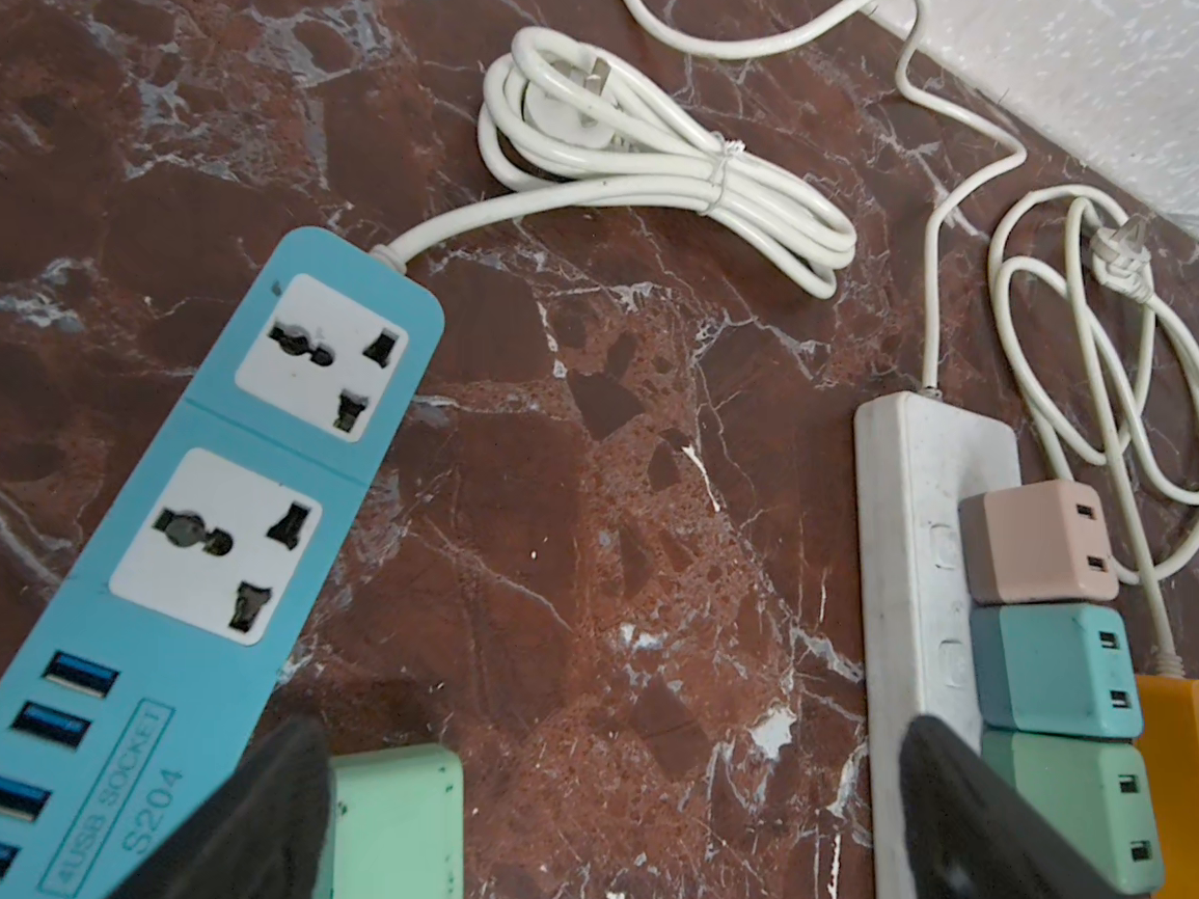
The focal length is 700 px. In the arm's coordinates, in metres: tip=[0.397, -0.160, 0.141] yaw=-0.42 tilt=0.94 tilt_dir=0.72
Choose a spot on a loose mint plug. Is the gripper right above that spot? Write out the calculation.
Loose mint plug: at (392, 853)
Where the gripper would land: (381, 702)
Gap right in the picture: about 0.000 m
Gap up in the picture: about -0.030 m
Picture right, in the arm's axes = (cos(yaw), sin(yaw)) = (cos(-0.42), sin(-0.42)) = (0.913, -0.408)
Picture up, in the arm's axes = (-sin(yaw), cos(yaw)) = (0.408, 0.913)
Move = gap right * picture right + gap up * picture up = 0.000 * (0.913, -0.408) + (-0.030) * (0.408, 0.913) = (-0.012, -0.027) m
Goal = tip + move = (0.397, -0.160) + (-0.012, -0.027) = (0.385, -0.187) m
Length of the move = sqrt((-0.012)^2 + (-0.027)^2) = 0.030 m
Lined up (within 0.02 m)? 0.030 >= 0.02, so no
